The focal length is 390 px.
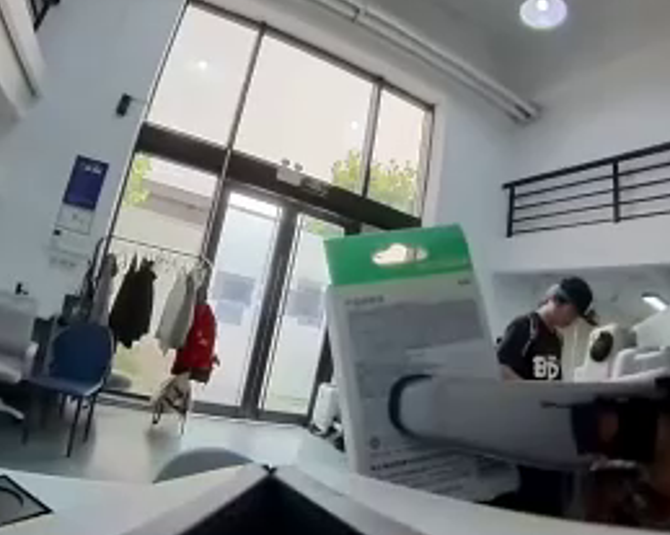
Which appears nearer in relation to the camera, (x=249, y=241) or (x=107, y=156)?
(x=107, y=156)

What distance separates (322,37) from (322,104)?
34.25 inches

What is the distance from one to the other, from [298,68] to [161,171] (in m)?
2.16

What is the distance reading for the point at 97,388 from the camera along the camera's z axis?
2.18 m

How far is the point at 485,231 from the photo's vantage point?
533.6cm

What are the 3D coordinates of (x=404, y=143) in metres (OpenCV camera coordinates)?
(0.960, -1.665, 5.190)

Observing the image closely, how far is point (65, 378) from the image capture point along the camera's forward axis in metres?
2.25

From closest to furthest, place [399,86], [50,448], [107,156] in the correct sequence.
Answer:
[50,448] < [107,156] < [399,86]

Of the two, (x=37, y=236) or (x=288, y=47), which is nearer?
(x=37, y=236)

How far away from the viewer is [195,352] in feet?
10.29

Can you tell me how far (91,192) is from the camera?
2.99m

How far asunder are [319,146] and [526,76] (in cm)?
366.1

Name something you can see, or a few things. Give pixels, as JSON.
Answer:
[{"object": "held box", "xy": [420, 360]}]

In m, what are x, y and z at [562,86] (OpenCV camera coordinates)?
(3.266, -2.528, 5.029)

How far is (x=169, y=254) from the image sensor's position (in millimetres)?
3455

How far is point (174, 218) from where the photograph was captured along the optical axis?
11.755 feet

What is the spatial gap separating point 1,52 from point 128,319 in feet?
7.66

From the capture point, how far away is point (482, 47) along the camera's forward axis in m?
5.32
